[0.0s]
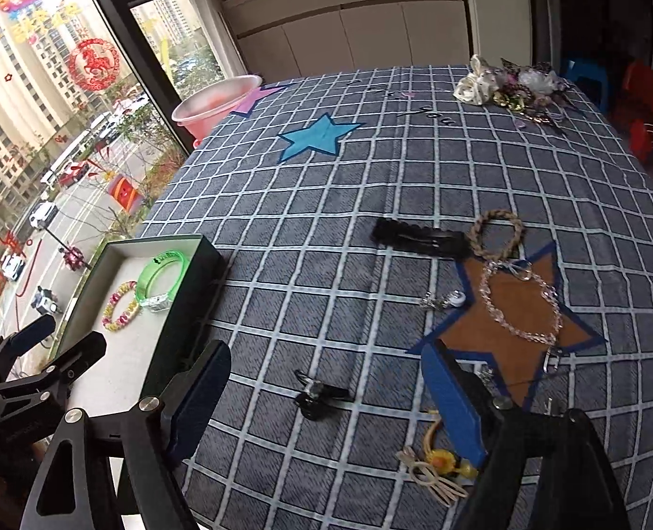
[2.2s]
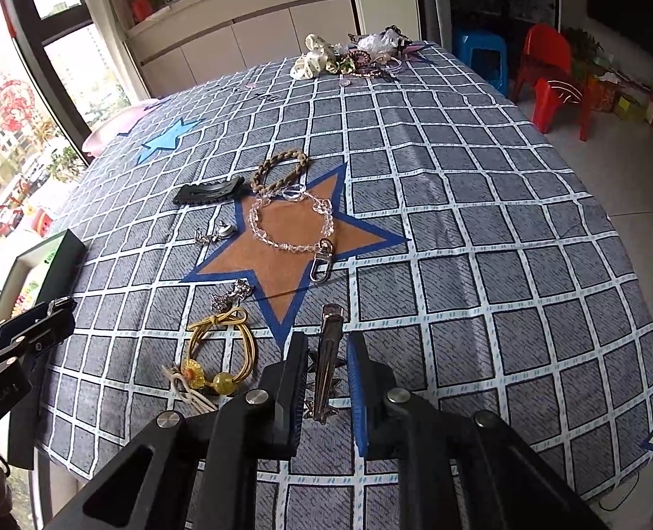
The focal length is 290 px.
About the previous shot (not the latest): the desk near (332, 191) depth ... 304 mm.
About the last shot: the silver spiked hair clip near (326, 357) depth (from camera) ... 121 mm.
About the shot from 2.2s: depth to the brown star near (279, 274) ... 190 mm.
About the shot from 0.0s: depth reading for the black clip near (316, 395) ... 176 mm.
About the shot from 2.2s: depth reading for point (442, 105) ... 290 mm.
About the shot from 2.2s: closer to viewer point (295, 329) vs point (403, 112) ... Point (295, 329).
